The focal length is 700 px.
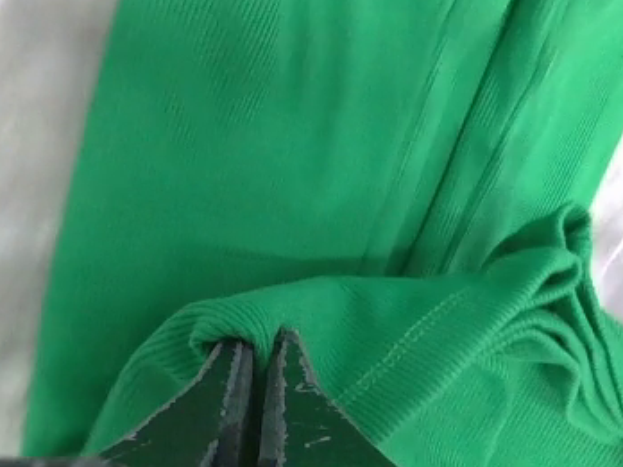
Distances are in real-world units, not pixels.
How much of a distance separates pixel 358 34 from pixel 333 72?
0.041ft

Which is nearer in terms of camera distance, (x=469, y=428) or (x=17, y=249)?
(x=17, y=249)

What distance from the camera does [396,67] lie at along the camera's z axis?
0.677 feet

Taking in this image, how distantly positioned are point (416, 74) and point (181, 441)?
0.15m

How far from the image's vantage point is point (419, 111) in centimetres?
21.5

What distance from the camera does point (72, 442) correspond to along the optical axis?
0.19 meters

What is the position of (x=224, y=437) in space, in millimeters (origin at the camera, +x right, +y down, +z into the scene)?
(-11, 25, 86)

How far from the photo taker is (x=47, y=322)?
0.18 m

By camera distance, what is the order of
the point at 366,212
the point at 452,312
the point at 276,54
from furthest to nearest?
the point at 366,212 → the point at 276,54 → the point at 452,312

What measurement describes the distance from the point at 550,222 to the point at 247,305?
9.1 cm

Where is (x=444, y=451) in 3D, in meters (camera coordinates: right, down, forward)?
(0.038, 0.062, 0.197)

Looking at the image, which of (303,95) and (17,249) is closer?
(17,249)

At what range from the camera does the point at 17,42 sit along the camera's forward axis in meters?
0.16

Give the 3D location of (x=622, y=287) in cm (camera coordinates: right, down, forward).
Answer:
(13.9, 2.4, 31.4)

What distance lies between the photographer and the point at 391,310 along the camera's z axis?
167 millimetres

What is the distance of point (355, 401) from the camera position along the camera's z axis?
0.16 meters

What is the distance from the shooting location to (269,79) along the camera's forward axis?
0.19 m

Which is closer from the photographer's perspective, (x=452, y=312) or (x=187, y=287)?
(x=452, y=312)

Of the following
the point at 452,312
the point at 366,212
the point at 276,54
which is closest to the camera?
the point at 452,312

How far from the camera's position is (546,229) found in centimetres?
19.2

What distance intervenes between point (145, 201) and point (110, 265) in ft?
0.07

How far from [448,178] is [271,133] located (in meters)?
0.07
